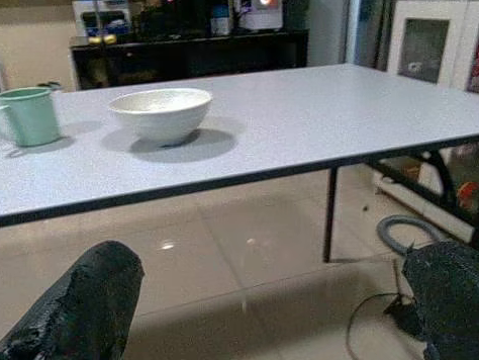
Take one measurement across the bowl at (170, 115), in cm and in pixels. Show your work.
Real size ≈ 12.1 cm
Edge pixels: (118, 118), (206, 113)
Apparent size = √((206 − 118)² + (118 − 113)²) = 88 px
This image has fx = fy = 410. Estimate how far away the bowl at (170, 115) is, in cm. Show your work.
Depth = focal length × real size ÷ apparent size = 410 × 12.1 ÷ 88 = 56.4 cm
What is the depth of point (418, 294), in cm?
9.4
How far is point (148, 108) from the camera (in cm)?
64.3
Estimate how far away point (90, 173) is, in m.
0.511
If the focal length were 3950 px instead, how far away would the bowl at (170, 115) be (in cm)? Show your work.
Depth = focal length × real size ÷ apparent size = 3950 × 12.1 ÷ 88 = 543.1 cm
